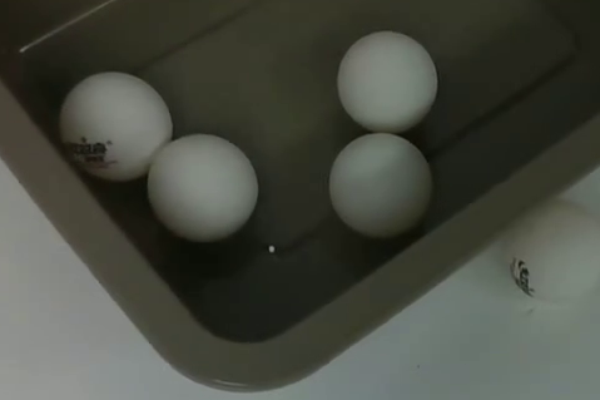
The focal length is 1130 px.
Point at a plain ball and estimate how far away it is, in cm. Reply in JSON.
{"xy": [202, 172], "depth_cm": 41.2}
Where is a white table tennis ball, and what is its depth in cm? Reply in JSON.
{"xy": [113, 109], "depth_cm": 40.8}
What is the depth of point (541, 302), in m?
0.456
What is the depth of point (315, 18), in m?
0.489
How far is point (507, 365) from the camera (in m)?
0.443
